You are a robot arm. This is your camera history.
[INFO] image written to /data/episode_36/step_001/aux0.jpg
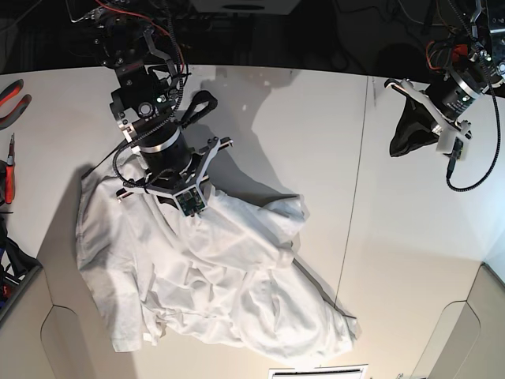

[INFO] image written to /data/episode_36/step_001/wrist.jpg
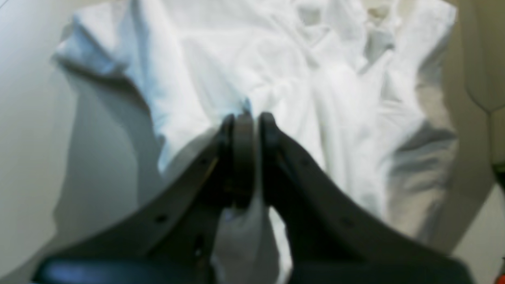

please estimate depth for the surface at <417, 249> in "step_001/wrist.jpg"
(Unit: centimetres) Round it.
5 cm.
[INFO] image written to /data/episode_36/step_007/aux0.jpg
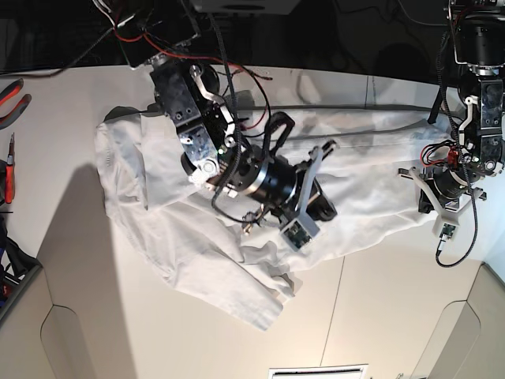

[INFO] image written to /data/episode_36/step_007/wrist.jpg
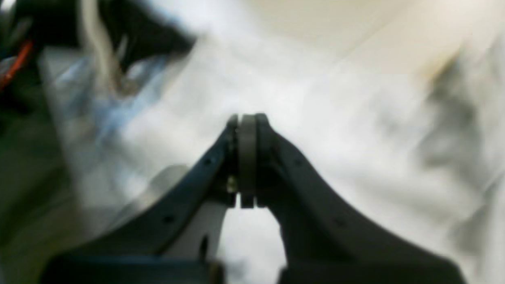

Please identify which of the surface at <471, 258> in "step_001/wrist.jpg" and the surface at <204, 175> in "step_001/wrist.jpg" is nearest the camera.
The surface at <204, 175> in "step_001/wrist.jpg".
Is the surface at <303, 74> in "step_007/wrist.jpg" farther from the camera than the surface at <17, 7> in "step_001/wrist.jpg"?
Yes.
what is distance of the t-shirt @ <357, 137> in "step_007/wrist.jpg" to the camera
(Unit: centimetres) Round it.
22 cm.
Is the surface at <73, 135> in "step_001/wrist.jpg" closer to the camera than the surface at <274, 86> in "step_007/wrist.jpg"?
Yes.
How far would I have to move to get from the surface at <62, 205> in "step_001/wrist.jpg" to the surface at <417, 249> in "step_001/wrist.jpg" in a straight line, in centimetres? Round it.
20 cm.
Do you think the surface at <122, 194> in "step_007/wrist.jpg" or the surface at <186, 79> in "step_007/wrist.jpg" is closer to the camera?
The surface at <122, 194> in "step_007/wrist.jpg".
